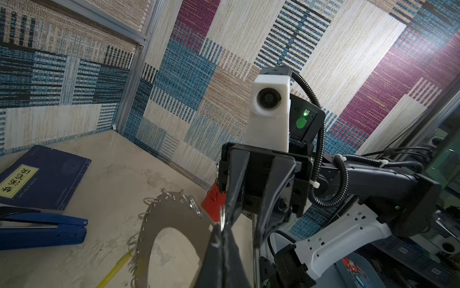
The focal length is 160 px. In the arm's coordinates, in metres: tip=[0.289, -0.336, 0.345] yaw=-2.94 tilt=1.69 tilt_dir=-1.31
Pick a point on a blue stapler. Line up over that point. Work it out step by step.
Blue stapler: pixel (42, 229)
Going straight down, the gripper lands at: (219, 232)
Offset right in the picture ≈ -0.218 m
Offset up in the picture ≈ 0.162 m
Picture right, in the arm's axes = (cos(yaw), sin(yaw)) = (cos(-2.94), sin(-2.94)) = (-0.980, -0.200)
Picture up, in the arm's axes = (-sin(yaw), cos(yaw)) = (0.200, -0.980)
Move = offset right * picture right + offset up * picture up = -0.218 * (-0.980, -0.200) + 0.162 * (0.200, -0.980) = (0.246, -0.115) m
New position = tip + move = (0.289, -0.336) + (0.246, -0.115) = (0.535, -0.451) m
Length of the move = sqrt(0.246^2 + (-0.115)^2) = 0.272 m
Lined up already (within 0.02 m)? 0.272 >= 0.02, so no
